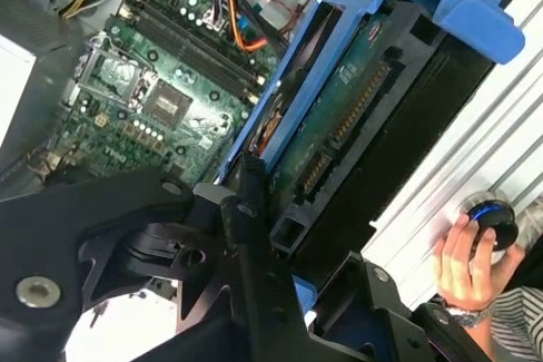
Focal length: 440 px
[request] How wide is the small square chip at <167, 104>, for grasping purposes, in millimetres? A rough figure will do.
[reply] 42
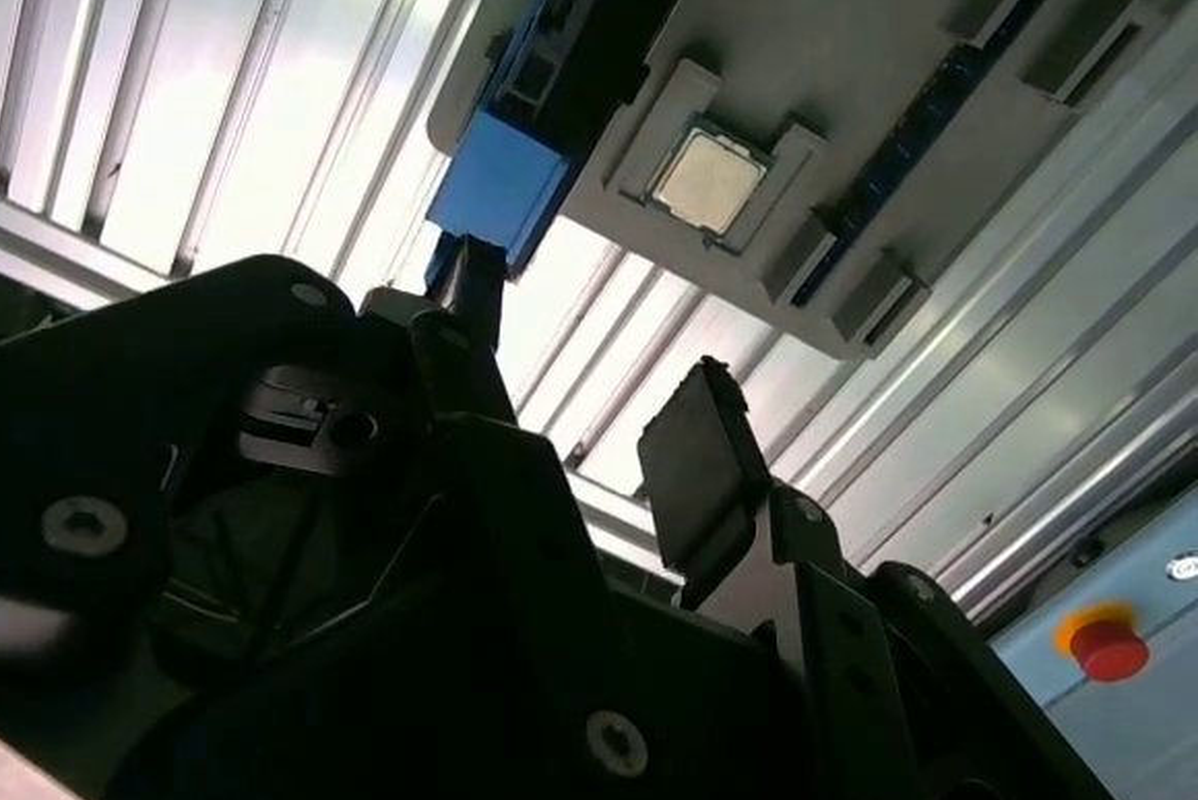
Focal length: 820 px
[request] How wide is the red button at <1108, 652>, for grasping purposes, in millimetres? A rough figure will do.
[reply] 27
